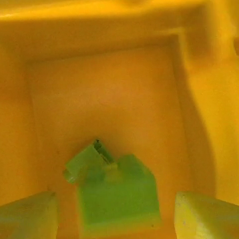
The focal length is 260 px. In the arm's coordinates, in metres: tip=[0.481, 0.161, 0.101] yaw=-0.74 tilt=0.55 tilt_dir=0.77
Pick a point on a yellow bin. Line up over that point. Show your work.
Yellow bin: pixel (217, 99)
Spot straight below the gripper: (113, 186)
Offset right in the picture ~ 0.049 m
Offset up in the picture ~ 0.041 m
Picture right, in the arm's axes = (cos(yaw), sin(yaw)) = (cos(-0.74), sin(-0.74)) = (0.738, -0.674)
Picture up, in the arm's axes = (-sin(yaw), cos(yaw)) = (0.674, 0.738)
Move = offset right * picture right + offset up * picture up = 0.049 * (0.738, -0.674) + 0.041 * (0.674, 0.738) = (0.064, -0.003) m
Target = tip + move = (0.481, 0.161) + (0.064, -0.003) = (0.545, 0.158) m
Distance to move = sqrt(0.064**2 + (-0.003)**2) = 0.064 m
Lined up to begin with (within 0.02 m)? 0.064 >= 0.02, so no
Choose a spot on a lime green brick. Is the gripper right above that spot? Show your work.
Lime green brick: pixel (117, 195)
Spot straight below the gripper: (113, 186)
Offset right in the picture ~ 0.002 m
Offset up in the picture ~ -0.004 m
Picture right, in the arm's axes = (cos(yaw), sin(yaw)) = (cos(-0.74), sin(-0.74)) = (0.738, -0.674)
Picture up, in the arm's axes = (-sin(yaw), cos(yaw)) = (0.674, 0.738)
Move = offset right * picture right + offset up * picture up = 0.002 * (0.738, -0.674) + (-0.004) * (0.674, 0.738) = (-0.001, -0.004) m
Target = tip + move = (0.481, 0.161) + (-0.001, -0.004) = (0.480, 0.157) m
Distance to move = sqrt((-0.001)**2 + (-0.004)**2) = 0.004 m
Lined up (within 0.02 m)? 0.004 < 0.02, so yes
